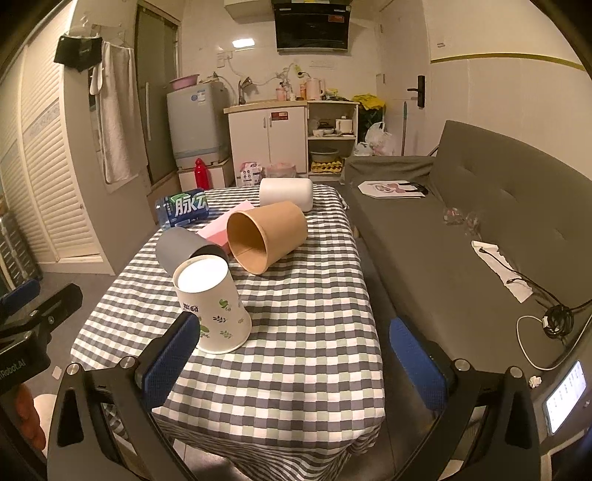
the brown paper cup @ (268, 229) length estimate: 115 millimetres
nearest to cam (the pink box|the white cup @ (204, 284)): the white cup
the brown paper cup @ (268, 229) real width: 72 millimetres
